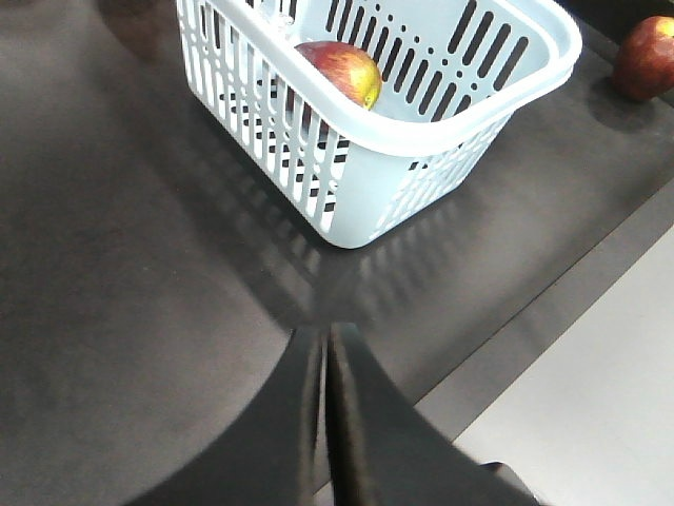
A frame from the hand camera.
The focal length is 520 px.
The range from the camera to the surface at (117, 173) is 15.7 inches.
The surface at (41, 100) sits 16.9 inches from the camera.
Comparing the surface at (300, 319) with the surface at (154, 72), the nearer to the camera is the surface at (300, 319).
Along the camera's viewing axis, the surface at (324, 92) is 10.6 inches out.
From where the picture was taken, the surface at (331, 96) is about 10.5 inches away.
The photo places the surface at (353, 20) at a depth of 19.0 inches.
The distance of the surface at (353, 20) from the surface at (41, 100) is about 10.9 inches.
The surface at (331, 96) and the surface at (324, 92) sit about 0.2 inches from each other.
